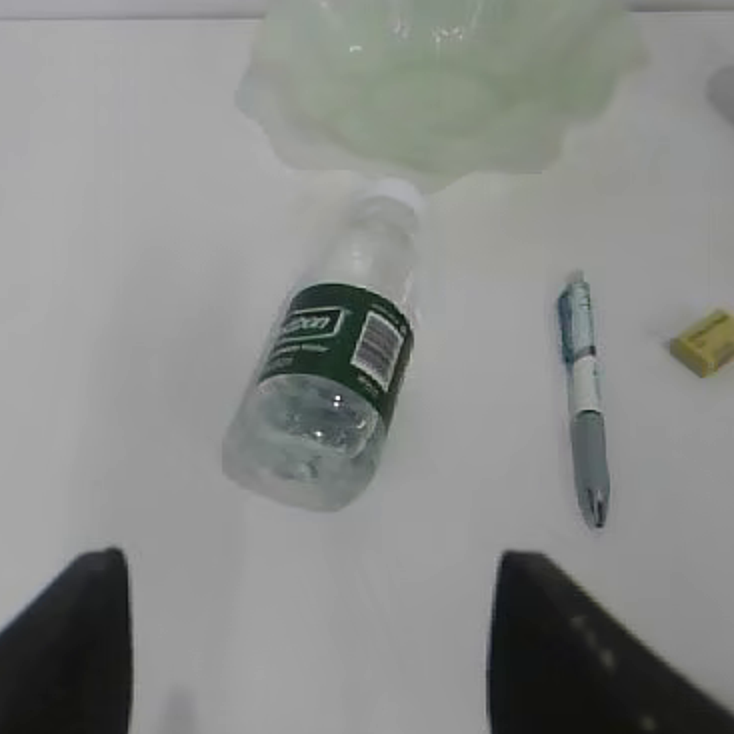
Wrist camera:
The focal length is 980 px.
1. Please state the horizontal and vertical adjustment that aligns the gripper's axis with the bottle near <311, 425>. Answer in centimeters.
0.6 cm to the right, 8.7 cm down
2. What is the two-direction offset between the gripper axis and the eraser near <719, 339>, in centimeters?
19.3 cm to the right, 8.1 cm down
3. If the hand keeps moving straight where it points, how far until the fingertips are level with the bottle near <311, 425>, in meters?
About 0.243 m
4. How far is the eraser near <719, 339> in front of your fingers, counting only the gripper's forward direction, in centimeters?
About 32.4 cm
